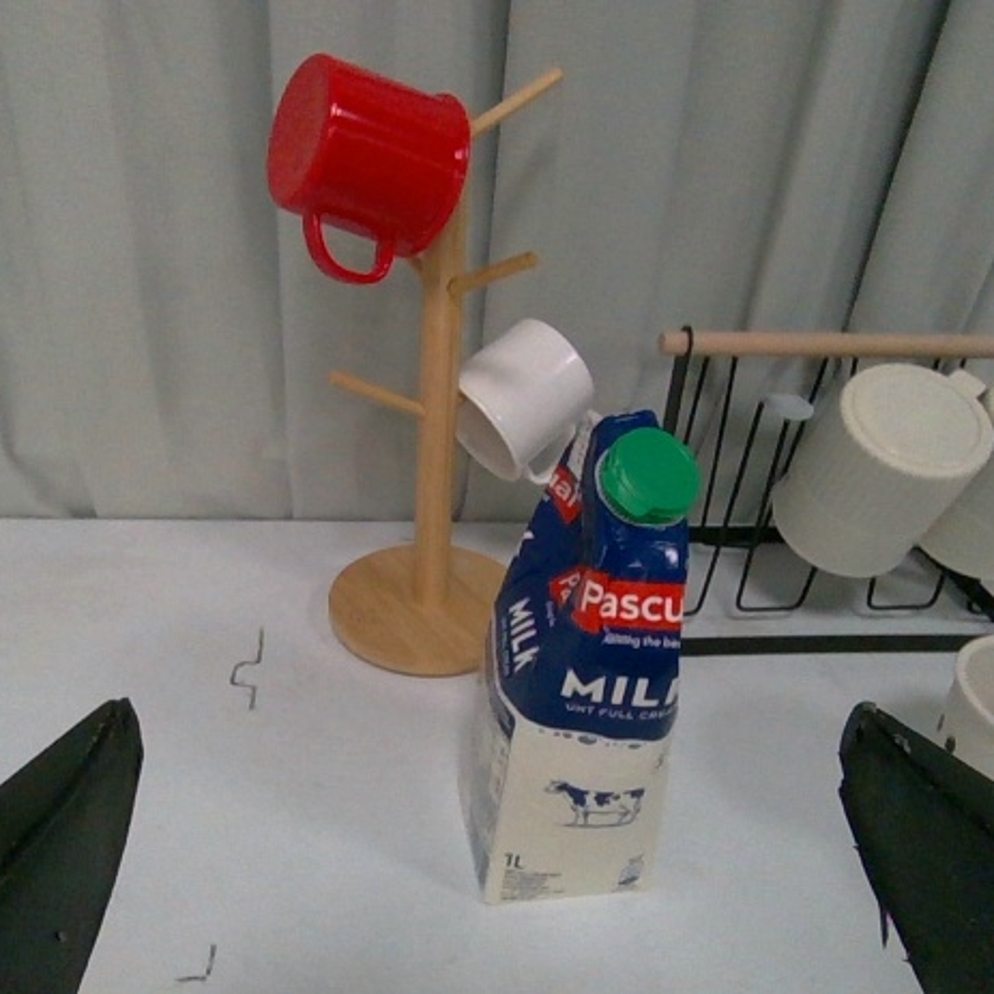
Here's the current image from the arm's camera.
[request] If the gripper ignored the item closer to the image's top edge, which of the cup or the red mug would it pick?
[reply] The cup
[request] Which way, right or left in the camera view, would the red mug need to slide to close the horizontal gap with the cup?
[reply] Right
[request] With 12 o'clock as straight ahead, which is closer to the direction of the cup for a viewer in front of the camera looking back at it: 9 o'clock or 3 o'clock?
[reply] 9 o'clock
